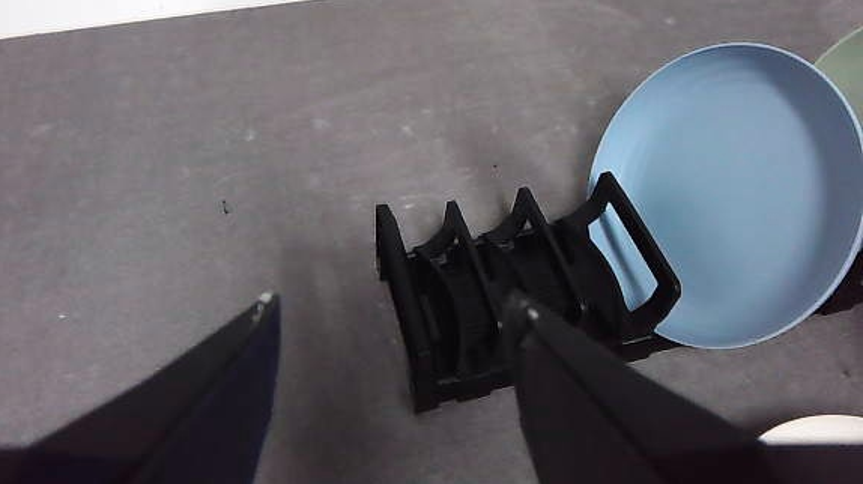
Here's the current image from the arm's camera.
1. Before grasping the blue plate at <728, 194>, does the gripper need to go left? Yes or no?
no
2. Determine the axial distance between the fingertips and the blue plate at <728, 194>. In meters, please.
0.321 meters
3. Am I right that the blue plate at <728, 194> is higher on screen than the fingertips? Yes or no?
yes
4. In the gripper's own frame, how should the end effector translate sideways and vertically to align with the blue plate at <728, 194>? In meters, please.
right by 0.229 meters, down by 0.103 meters
